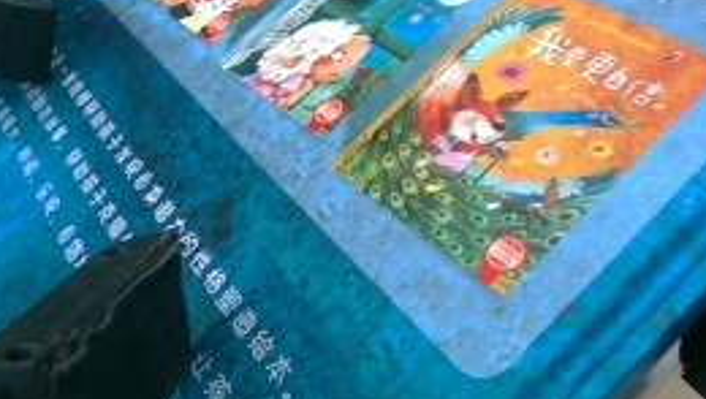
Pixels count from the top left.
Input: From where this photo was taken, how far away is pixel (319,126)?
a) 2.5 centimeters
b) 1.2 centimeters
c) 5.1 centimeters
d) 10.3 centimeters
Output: d) 10.3 centimeters
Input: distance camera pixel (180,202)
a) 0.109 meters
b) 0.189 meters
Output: a) 0.109 meters
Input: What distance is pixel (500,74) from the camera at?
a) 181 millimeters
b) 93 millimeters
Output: b) 93 millimeters
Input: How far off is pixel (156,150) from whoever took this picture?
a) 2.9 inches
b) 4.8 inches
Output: b) 4.8 inches
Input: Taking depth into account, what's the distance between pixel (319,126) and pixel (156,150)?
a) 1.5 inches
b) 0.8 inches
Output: a) 1.5 inches
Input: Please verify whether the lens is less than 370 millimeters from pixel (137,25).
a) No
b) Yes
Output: b) Yes
